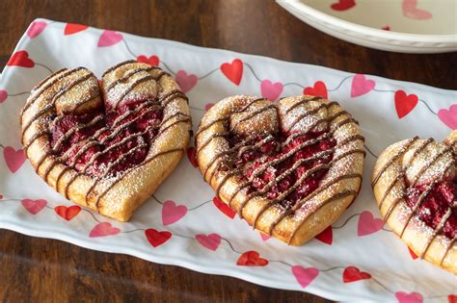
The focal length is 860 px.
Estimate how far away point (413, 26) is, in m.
0.584
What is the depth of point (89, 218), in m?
0.498
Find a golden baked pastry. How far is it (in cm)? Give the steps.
Pixel: (107, 134)
Opposite edges: (24, 143), (190, 124)
Size in the image = √((190 - 24)² + (143 - 124)²) = 167 px
Real size ≈ 10.0 cm
Distance from the camera = focal length × real size / size in the image = 860 × 10.0 / 167 = 51.5 cm
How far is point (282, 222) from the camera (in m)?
0.486
